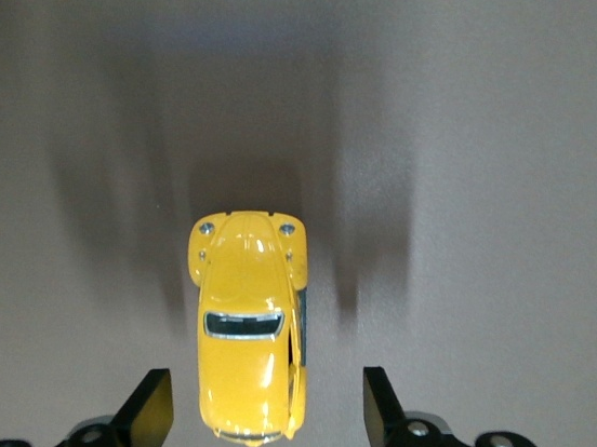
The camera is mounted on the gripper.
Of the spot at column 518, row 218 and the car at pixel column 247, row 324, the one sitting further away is the spot at column 518, row 218.
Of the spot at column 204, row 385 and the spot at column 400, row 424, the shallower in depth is the spot at column 400, row 424.
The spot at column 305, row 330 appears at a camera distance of 16 cm.
